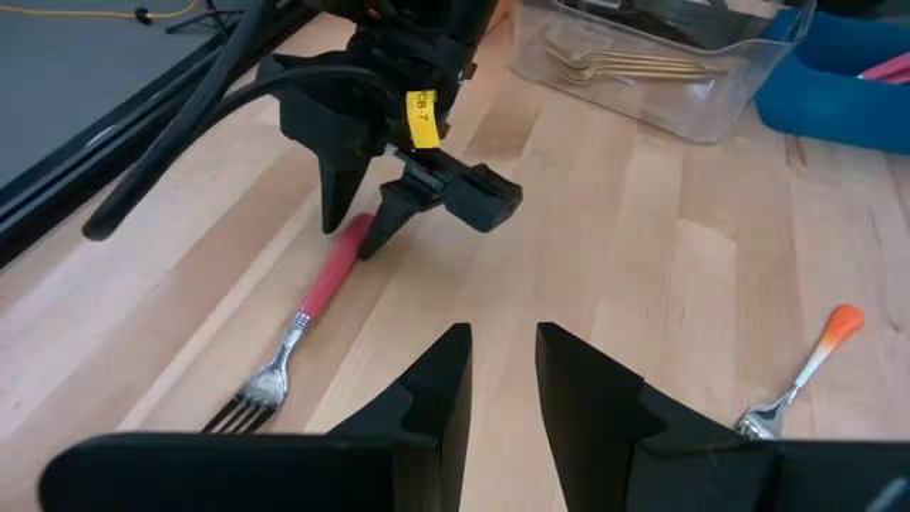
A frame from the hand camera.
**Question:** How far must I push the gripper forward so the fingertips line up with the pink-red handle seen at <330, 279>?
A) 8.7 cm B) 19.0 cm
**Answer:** B

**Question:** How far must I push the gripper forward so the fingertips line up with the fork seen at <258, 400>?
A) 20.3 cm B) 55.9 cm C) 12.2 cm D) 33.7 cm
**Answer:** C

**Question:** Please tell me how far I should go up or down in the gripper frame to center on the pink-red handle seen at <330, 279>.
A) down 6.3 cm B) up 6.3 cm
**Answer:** A

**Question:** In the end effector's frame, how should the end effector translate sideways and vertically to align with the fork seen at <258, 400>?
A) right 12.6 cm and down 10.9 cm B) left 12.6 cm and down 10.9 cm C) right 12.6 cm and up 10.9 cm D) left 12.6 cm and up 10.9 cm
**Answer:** B

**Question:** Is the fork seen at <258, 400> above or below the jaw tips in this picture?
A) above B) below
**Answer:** B

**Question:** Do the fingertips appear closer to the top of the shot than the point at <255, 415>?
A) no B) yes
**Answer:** B

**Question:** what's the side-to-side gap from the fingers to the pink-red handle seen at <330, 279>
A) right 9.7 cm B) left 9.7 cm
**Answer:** B

